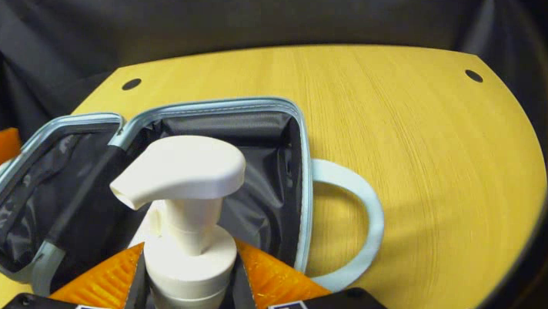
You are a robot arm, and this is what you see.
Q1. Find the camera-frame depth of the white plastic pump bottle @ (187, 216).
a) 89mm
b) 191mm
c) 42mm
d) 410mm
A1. a)

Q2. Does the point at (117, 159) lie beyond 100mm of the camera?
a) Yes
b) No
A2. a)

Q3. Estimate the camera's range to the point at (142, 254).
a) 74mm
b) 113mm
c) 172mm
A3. b)

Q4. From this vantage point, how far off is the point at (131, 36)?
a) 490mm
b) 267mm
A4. a)

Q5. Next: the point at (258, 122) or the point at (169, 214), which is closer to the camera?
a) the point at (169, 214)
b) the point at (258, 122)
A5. a)

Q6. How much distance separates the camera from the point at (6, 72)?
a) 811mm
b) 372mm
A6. b)

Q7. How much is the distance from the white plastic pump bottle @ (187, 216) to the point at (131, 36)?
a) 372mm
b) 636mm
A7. b)

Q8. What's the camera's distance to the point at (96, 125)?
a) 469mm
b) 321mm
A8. b)

